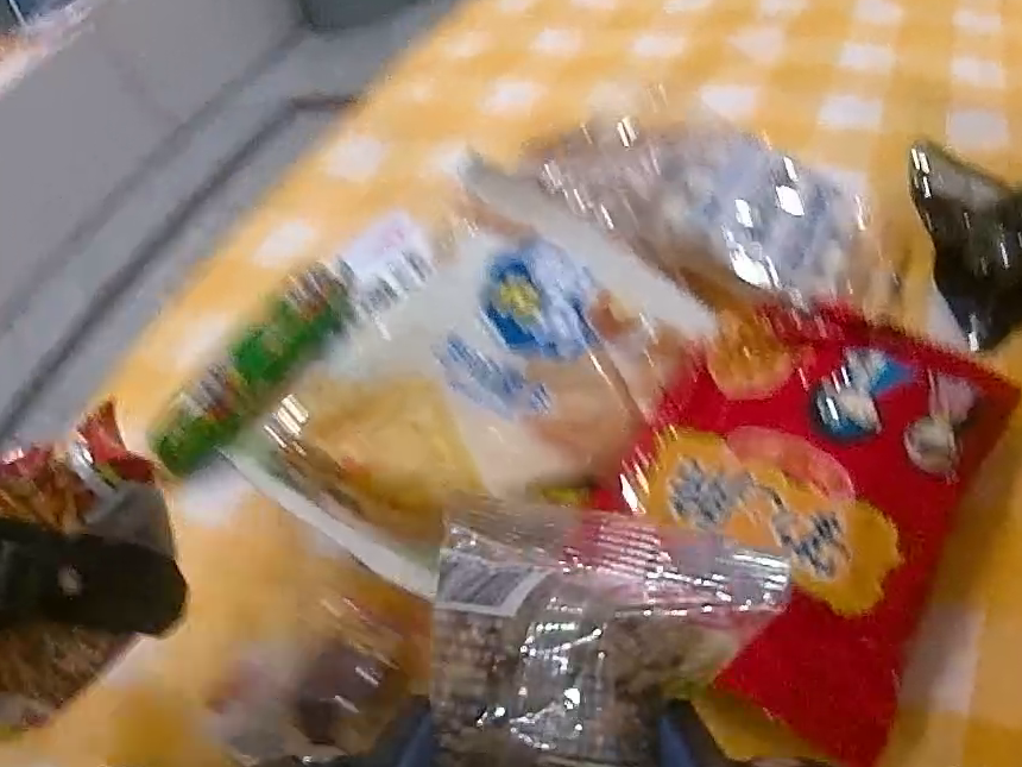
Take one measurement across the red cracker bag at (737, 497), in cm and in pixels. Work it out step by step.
Actual size ~ 8.0 cm
Opposite edges: (630, 456), (933, 574)
Size in pixels = sqrt((933 - 630)**2 + (574 - 456)**2) = 325 px
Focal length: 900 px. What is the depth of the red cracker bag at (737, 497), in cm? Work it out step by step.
Distance = focal length * actual size / size in pixels = 900 * 8.0 / 325 = 22.2 cm
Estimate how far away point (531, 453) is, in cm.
22.3
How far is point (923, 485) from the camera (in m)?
0.207
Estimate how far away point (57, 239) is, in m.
1.278
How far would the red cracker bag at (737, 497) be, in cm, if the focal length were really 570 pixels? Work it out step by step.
Distance = focal length * actual size / size in pixels = 570 * 8.0 / 325 = 14.0 cm
